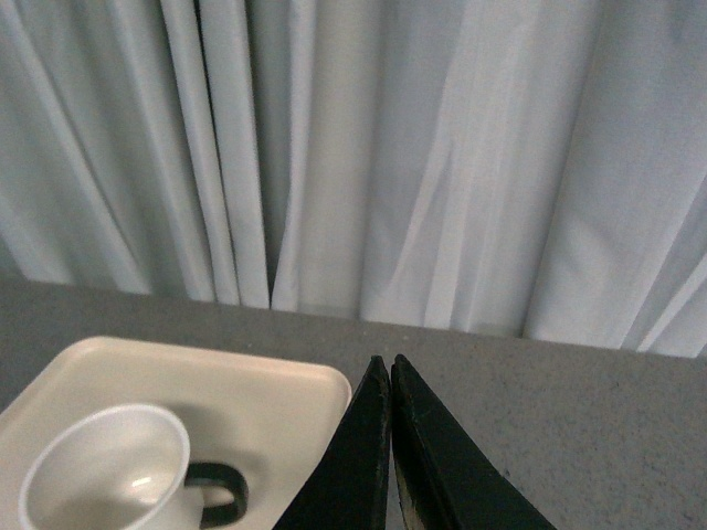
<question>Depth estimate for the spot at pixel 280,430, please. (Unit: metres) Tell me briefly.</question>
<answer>0.397 m.</answer>
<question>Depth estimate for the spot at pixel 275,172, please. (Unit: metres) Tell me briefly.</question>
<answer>0.442 m.</answer>
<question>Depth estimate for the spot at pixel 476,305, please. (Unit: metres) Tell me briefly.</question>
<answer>0.492 m.</answer>
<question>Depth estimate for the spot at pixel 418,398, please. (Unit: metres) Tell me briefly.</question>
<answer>0.082 m.</answer>
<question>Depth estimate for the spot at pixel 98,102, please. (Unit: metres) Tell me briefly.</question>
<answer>0.437 m.</answer>
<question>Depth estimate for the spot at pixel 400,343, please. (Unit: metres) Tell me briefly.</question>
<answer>0.493 m.</answer>
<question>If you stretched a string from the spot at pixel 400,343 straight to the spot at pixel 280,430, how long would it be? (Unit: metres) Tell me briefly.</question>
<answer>Roughly 0.165 m in a straight line.</answer>
